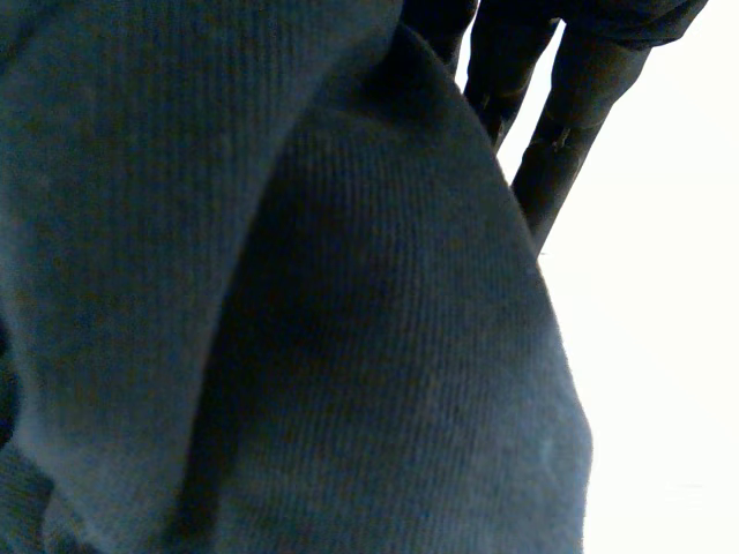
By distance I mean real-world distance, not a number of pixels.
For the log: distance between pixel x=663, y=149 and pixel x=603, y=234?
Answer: 149mm
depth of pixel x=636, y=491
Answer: 461mm
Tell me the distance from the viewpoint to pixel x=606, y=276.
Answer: 530mm
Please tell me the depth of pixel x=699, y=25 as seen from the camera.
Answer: 623mm
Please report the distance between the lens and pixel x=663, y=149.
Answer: 575mm
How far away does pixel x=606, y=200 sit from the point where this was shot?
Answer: 559mm
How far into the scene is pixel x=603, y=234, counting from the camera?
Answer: 545mm
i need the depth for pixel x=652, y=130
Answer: 584mm
